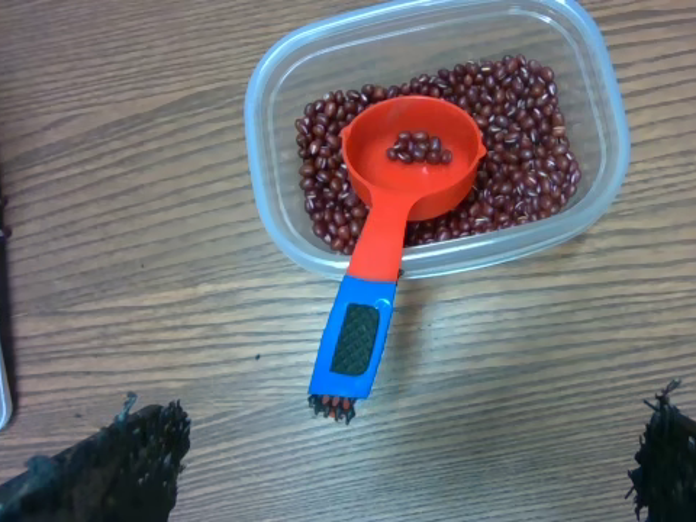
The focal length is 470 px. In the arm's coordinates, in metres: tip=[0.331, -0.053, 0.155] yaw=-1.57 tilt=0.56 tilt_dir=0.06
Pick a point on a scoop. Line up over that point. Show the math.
Scoop: at (342, 374)
Spot straight below the gripper: (431, 362)
Gap right in the image ≈ -0.029 m
Gap up in the image ≈ 0.003 m
Image right, in the arm's axes = (cos(yaw), sin(yaw)) = (cos(-1.57), sin(-1.57)) = (0.001, -1.000)
Image up, in the arm's axes = (-sin(yaw), cos(yaw)) = (1.000, 0.001)
Move = gap right × image right + gap up × image up = -0.029 × (0.001, -1.000) + 0.003 × (1.000, 0.001) = (0.003, 0.029) m
Target = tip + move = (0.331, -0.053) + (0.003, 0.029) = (0.334, -0.024) m
Length of the move = √(0.003² + 0.029²) = 0.029 m
Lined up already (within 0.02 m)? 0.029 ≥ 0.02, so no
